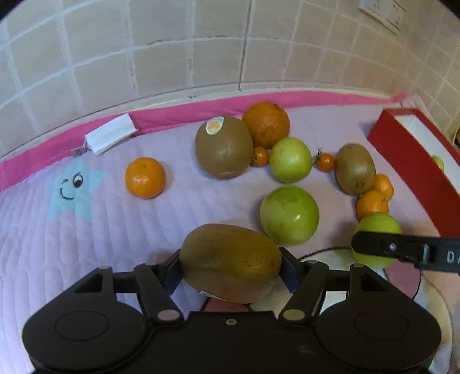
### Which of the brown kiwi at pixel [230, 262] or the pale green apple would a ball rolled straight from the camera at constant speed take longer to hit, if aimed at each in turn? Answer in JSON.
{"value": "the pale green apple"}

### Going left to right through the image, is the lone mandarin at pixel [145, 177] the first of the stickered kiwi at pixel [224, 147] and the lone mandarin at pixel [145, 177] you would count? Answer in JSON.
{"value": "yes"}

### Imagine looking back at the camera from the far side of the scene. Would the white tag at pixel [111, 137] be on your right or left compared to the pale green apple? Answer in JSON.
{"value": "right"}

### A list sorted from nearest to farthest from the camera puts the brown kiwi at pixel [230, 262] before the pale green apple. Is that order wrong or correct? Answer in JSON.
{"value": "correct"}

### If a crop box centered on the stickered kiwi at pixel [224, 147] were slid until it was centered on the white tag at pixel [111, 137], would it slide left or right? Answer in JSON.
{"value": "left"}

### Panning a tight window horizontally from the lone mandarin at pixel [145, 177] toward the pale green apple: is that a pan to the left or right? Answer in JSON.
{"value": "right"}

